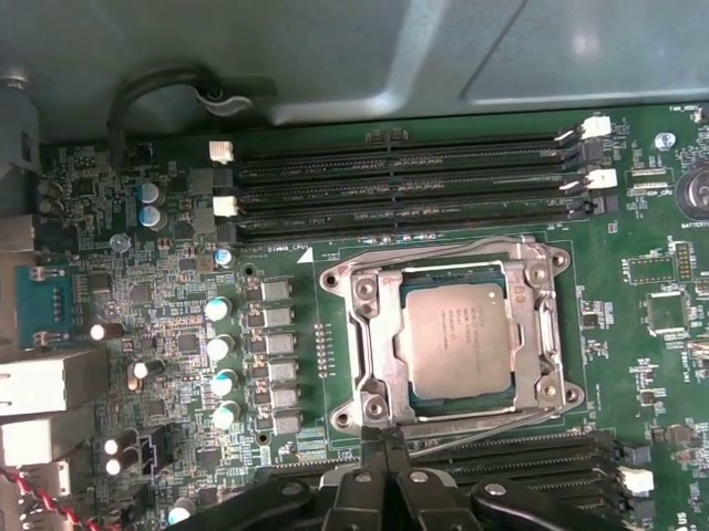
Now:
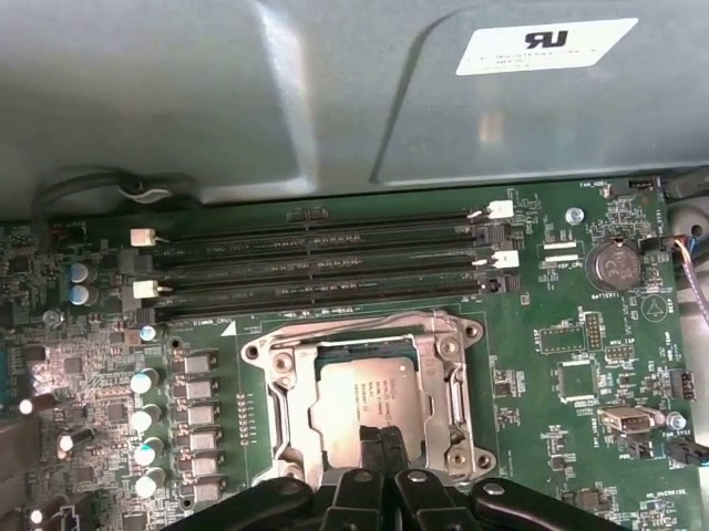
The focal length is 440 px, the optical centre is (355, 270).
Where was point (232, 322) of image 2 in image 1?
[308, 248]
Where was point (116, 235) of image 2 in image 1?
[185, 157]
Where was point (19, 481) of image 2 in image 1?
[88, 414]
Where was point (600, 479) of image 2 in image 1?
[691, 415]
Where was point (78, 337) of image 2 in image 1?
[145, 264]
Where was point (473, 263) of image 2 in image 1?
[561, 188]
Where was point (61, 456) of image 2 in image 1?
[132, 387]
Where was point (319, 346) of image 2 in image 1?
[404, 272]
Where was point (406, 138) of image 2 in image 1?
[530, 22]
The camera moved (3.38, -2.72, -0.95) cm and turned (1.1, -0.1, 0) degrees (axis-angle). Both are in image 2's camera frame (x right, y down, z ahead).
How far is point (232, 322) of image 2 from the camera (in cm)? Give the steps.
In image 1: (308, 248)
Lens distortion: small
With the camera's turn undone = (308, 248) rotated by (-1.1, 0.1, 0) degrees = (309, 256)
Shift in x = 309 - 232 = 77 px
Pixels from centre = 309 - 355 = -46 px
Depth = (focal length * move right - pixels from centre * move ahead) / shift = (440 * 3.38 - (-46) * (-0.95)) / 77 = (1487.2 - 43.7) / 77 = 1443.5 / 77 = 18.7 cm
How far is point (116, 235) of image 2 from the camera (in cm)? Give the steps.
In image 1: (185, 157)
Lens distortion: small
With the camera's turn undone = (185, 157) rotated by (-1.1, 0.1, 0) degrees = (187, 166)
Shift in x = 187 - 116 = 71 px
Pixels from centre = 187 - 355 = -168 px
Depth = (focal length * move right - pixels from centre * move ahead) / shift = (440 * 3.38 - (-168) * (-0.95)) / 71 = (1487.2 - 159.6) / 71 = 1327.6 / 71 = 18.7 cm
